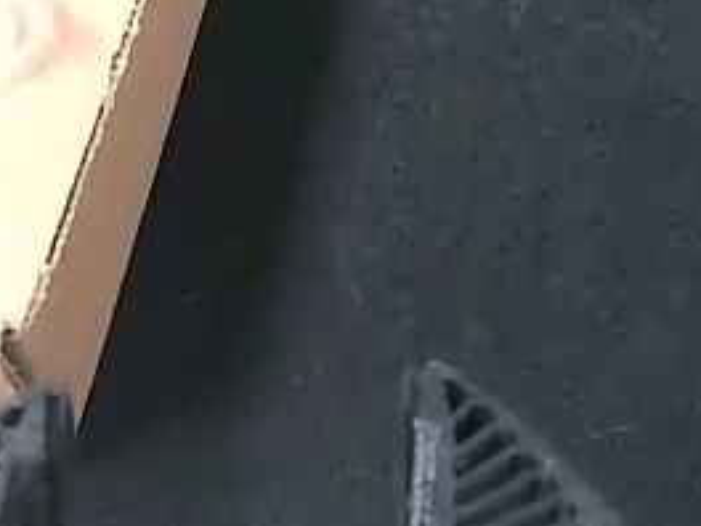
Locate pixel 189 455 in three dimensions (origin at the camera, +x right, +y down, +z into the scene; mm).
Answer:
(-32, 39, 241)

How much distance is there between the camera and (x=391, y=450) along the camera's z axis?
244 mm

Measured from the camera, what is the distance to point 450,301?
260 mm

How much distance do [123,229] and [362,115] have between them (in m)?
0.066

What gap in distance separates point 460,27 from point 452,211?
2.01 inches

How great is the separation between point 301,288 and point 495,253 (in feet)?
0.139

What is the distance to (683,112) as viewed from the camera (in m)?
0.285

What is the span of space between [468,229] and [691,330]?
0.161 ft

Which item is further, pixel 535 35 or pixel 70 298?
pixel 535 35

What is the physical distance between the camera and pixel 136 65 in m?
0.238

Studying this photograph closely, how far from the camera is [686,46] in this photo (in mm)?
293

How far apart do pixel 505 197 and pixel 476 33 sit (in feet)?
0.151

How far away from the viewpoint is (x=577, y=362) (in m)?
0.255

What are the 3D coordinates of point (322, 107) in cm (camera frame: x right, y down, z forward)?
(-0.6, -3.6, 28.3)

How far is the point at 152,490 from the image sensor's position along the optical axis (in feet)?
0.779

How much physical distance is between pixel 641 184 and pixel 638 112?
1.9 centimetres

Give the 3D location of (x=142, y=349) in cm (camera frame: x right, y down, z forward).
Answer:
(-4.4, 1.8, 25.2)

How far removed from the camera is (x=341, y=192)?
0.272 m

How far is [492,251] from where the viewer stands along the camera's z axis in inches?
10.49
